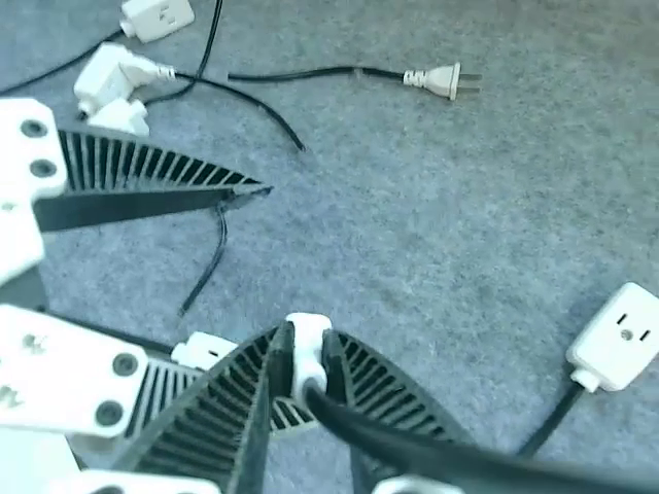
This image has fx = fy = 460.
<question>the point at x=395, y=379 further than 25 cm from cam</question>
<answer>no</answer>
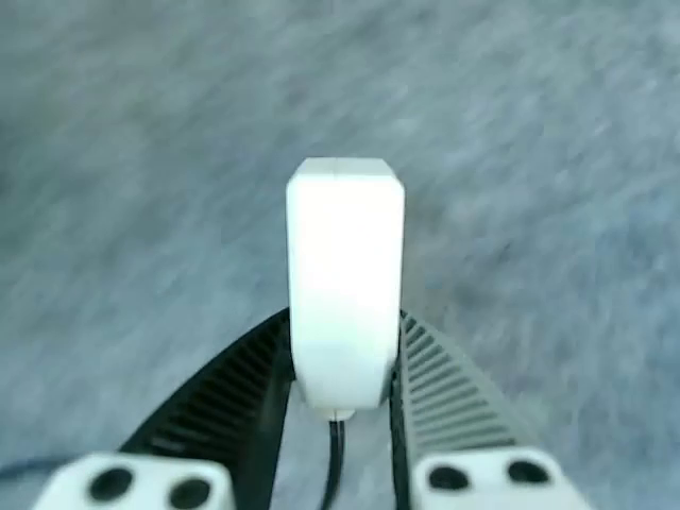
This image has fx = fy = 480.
<question>the point at x=188, y=388 further than 20 cm from cam</question>
<answer>no</answer>
